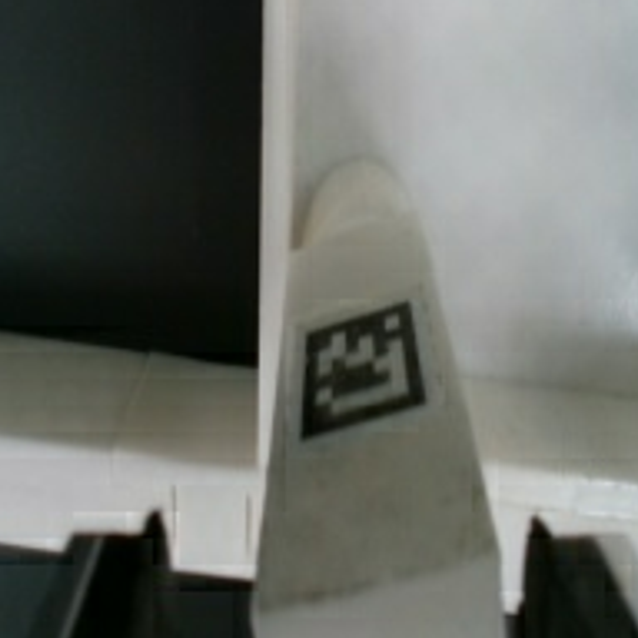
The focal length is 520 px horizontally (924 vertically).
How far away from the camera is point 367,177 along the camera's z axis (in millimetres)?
140

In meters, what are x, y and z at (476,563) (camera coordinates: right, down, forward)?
(0.020, 0.017, 0.066)

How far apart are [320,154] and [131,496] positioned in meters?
0.073

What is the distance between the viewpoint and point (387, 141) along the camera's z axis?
5.77 inches

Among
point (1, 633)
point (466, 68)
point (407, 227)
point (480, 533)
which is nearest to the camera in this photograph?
point (480, 533)

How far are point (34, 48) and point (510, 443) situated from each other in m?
0.144

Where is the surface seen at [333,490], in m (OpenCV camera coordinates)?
(0.002, 0.014, 0.078)

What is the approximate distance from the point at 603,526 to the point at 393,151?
0.081 m

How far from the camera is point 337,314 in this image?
0.106m

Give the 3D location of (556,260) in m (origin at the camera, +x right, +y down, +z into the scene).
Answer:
(0.069, -0.010, 0.154)

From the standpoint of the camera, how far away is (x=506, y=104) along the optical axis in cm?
14.3

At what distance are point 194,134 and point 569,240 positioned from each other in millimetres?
109

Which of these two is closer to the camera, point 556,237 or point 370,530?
point 370,530

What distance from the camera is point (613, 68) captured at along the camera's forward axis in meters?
0.140

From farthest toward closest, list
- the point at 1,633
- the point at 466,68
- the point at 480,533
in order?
the point at 1,633
the point at 466,68
the point at 480,533

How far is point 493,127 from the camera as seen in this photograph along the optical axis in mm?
145

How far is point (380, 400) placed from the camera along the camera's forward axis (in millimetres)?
87

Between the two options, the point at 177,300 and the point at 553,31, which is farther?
the point at 177,300

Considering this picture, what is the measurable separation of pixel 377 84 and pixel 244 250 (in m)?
0.047

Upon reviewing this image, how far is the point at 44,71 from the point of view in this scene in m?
0.144

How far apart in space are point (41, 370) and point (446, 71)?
12.5 centimetres

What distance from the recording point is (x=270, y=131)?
11.8 cm
